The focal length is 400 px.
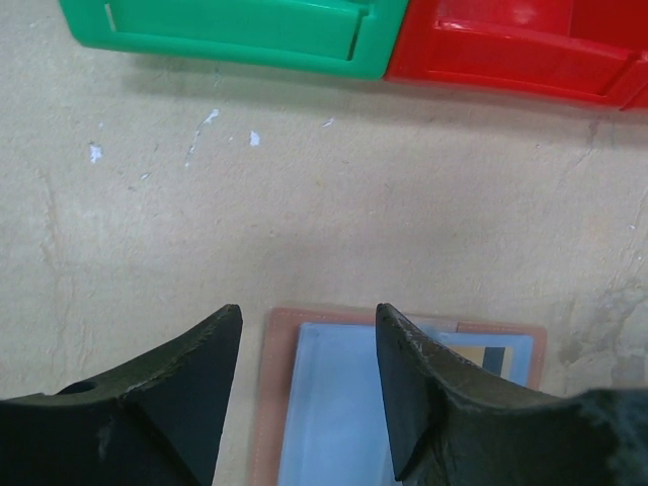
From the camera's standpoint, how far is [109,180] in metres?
0.177

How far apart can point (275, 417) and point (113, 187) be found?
13.7cm

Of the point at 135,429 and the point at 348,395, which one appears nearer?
the point at 135,429

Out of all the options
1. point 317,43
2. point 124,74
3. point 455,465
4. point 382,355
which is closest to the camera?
point 455,465

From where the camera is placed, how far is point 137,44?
0.483ft

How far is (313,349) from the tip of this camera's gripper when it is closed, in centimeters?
6.1

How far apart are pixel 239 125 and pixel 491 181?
13.4 centimetres

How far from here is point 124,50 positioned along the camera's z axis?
0.150 m

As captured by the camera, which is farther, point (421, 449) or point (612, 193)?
point (612, 193)

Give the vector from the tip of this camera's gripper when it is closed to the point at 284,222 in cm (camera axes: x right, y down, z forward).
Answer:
(-1.4, -3.7, 4.5)

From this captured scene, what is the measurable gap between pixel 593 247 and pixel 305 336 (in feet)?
0.572

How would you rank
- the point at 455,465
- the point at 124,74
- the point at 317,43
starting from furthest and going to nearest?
the point at 124,74 → the point at 317,43 → the point at 455,465

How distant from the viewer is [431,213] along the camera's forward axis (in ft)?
0.678

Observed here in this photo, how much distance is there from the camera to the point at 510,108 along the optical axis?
0.686 feet

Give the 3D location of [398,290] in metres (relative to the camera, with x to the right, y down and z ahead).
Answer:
(0.037, 0.023, 0.208)

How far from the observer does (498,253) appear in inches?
8.52

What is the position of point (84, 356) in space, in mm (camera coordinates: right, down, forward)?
(-115, 52, 183)

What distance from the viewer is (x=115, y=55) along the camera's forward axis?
0.173 m

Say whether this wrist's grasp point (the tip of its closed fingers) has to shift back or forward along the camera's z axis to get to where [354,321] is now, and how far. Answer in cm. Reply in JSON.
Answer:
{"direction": "forward", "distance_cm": 5.7}

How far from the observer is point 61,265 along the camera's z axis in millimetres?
177

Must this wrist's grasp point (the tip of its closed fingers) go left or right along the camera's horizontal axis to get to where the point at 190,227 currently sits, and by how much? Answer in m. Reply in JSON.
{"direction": "left", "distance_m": 0.057}

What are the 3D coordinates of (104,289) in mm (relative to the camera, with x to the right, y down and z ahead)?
(-104, 20, 182)

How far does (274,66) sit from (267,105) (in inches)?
1.08

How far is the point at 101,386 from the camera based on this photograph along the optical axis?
0.072m

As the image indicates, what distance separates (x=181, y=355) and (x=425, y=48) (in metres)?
0.143

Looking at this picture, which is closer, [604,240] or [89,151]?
[89,151]

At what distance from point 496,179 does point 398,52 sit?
93 millimetres
